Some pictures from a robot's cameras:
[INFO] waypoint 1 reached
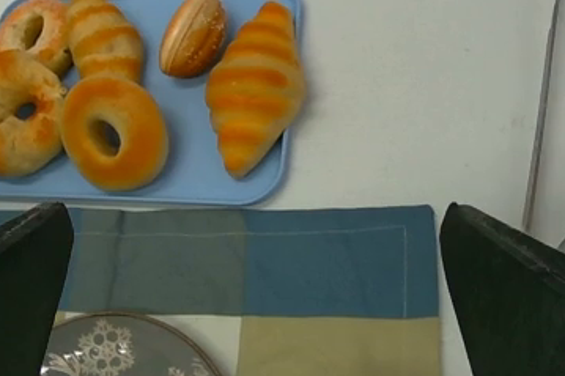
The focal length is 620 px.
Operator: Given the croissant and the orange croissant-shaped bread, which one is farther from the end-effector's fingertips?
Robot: The croissant
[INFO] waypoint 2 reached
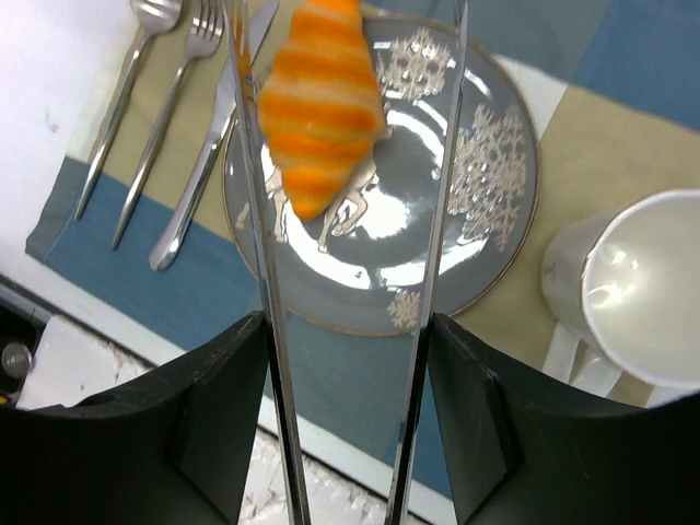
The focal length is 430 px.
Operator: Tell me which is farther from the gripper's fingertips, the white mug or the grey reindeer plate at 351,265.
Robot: The white mug
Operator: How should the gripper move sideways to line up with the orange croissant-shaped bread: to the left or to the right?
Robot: Left
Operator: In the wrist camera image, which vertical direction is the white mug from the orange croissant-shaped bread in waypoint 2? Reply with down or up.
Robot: Down
